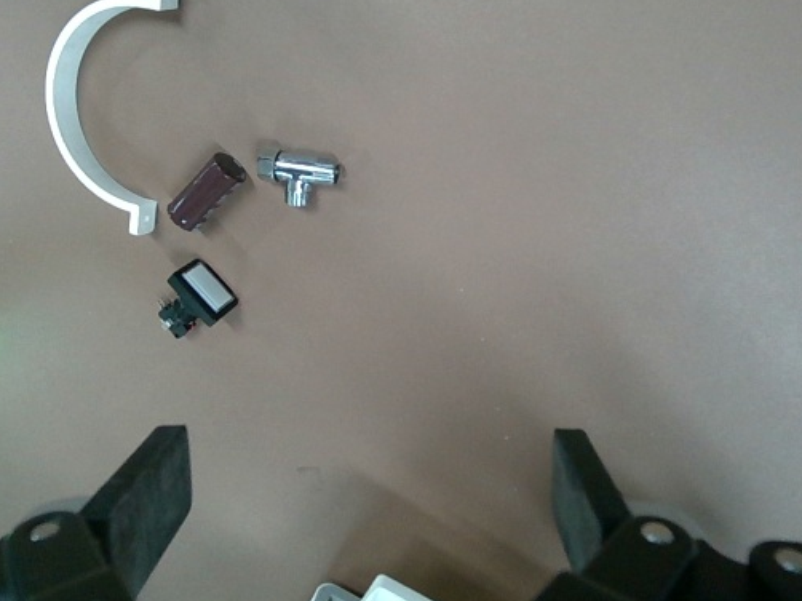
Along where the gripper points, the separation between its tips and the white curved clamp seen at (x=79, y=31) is 0.311 m.
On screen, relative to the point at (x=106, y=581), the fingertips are higher.
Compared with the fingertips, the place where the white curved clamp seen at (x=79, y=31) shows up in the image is higher.
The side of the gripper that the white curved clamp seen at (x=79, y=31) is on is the left.
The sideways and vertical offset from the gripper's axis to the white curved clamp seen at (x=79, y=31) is 0.237 m left and 0.183 m up.
